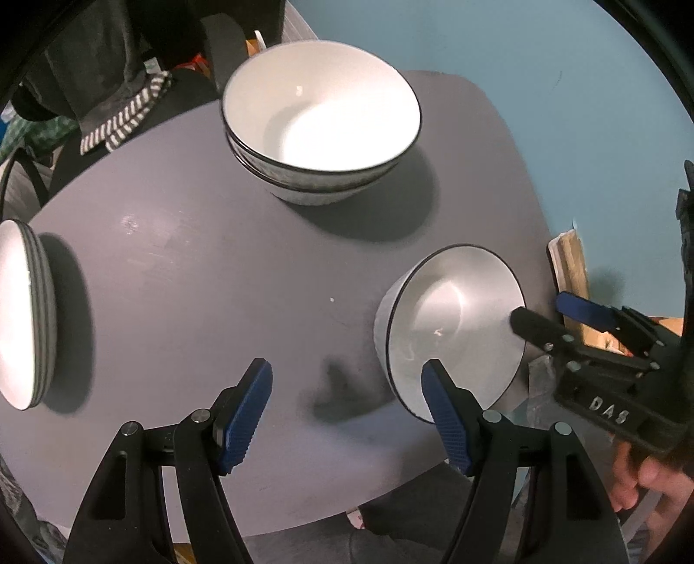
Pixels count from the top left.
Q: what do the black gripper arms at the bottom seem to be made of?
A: plastic, by the look of it
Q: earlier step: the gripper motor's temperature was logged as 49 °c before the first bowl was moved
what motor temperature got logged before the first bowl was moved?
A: 49 °c
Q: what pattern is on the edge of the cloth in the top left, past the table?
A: dark and light stripes
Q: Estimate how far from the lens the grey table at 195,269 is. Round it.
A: 16 cm, roughly.
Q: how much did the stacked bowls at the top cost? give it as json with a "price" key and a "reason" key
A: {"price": null, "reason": "can't tell what they cost from a photo"}
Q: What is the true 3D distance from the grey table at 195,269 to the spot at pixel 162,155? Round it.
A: roughly 11 cm
